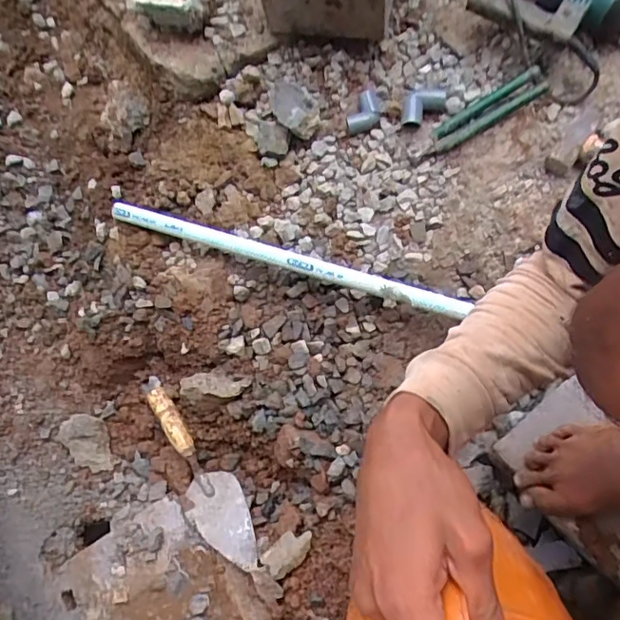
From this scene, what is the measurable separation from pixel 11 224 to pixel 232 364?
0.50 meters

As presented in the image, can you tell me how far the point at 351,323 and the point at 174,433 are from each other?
1.044 ft

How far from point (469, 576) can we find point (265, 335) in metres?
0.58

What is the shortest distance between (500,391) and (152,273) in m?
0.62

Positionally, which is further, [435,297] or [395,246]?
[395,246]

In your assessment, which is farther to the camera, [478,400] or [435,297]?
[435,297]

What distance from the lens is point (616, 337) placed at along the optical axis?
22.6 cm

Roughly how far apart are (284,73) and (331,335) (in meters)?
0.49

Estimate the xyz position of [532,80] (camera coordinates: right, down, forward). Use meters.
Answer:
(0.355, -0.366, 0.848)

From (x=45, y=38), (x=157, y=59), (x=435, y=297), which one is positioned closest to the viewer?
(x=435, y=297)

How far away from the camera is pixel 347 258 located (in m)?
0.84

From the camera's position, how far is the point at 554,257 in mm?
408

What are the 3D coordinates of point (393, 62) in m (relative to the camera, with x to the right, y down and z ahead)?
(0.149, -0.442, 0.950)

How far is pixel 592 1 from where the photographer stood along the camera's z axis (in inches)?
33.06

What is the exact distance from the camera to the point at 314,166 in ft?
2.92

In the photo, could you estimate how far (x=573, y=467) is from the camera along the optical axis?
1.901 ft

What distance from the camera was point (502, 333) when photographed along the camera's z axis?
1.241 ft

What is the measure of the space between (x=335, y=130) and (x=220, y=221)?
9.97 inches

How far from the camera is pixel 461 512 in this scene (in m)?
0.27

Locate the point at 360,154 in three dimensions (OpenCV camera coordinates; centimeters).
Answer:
(8.5, -26.0, 88.9)

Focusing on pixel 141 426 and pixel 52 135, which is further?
pixel 52 135

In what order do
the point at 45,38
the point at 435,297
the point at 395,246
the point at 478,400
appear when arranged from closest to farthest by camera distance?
the point at 478,400 < the point at 435,297 < the point at 395,246 < the point at 45,38

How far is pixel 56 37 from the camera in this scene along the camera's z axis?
112.4 centimetres
